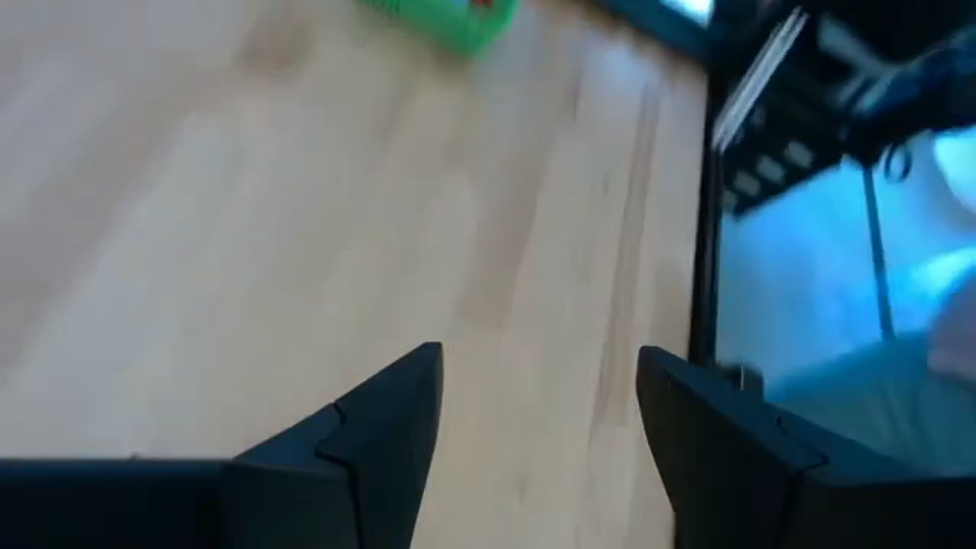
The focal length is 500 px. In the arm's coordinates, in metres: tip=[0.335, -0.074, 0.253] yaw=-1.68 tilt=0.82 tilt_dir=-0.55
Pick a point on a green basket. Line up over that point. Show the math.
Green basket: at (465, 25)
Going straight down, the gripper lands at: (347, 436)
Offset right in the picture ≈ 0.064 m
Offset up in the picture ≈ 0.368 m
Picture right, in the arm's axes = (cos(yaw), sin(yaw)) = (cos(-1.68), sin(-1.68)) = (-0.109, -0.994)
Picture up, in the arm's axes = (-sin(yaw), cos(yaw)) = (0.994, -0.109)
Move = offset right · picture right + offset up · picture up = 0.064 · (-0.109, -0.994) + 0.368 · (0.994, -0.109) = (0.359, -0.104) m
Goal = tip + move = (0.335, -0.074) + (0.359, -0.104) = (0.694, -0.178) m
Distance to move = √(0.359² + (-0.104)²) = 0.374 m
Lined up already (within 0.02 m)? 0.374 ≥ 0.02, so no
